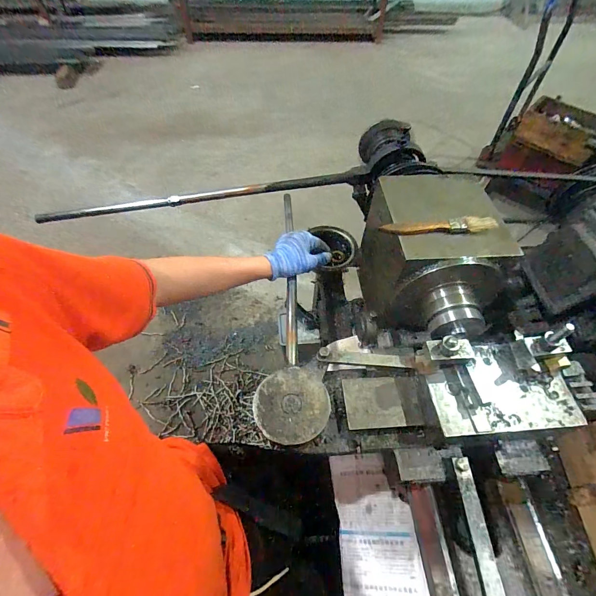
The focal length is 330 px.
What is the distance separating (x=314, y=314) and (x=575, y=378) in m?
0.463

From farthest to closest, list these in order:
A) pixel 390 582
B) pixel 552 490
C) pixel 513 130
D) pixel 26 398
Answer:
pixel 513 130 → pixel 552 490 → pixel 390 582 → pixel 26 398

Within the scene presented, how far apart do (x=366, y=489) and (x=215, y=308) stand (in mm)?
1196

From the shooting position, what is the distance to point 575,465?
0.510 metres

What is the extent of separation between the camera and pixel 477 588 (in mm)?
379

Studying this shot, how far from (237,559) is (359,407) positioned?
26.0 centimetres

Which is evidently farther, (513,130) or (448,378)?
(513,130)

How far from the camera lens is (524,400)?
1.340 ft

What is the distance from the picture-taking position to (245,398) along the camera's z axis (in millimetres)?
1287

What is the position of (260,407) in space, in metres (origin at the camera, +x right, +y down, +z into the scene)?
(-0.049, 0.142, 0.426)

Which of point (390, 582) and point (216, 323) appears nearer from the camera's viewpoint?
point (390, 582)

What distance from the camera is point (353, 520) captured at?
1.606 ft

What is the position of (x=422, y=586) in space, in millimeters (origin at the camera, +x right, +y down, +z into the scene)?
(162, 376, 428)

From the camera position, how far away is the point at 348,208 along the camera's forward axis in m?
0.717

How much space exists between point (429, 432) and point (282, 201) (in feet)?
1.619

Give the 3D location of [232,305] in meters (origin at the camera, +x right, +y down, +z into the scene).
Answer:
(-0.316, 0.036, 1.579)

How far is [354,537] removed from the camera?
0.479 m

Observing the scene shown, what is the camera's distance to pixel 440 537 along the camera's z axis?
394 mm

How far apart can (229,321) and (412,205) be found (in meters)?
1.142

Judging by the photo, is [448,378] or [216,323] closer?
[448,378]

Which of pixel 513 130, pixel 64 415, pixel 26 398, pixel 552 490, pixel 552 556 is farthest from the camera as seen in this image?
pixel 513 130

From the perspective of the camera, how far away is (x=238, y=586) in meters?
0.420

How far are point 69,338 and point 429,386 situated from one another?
1.284 ft
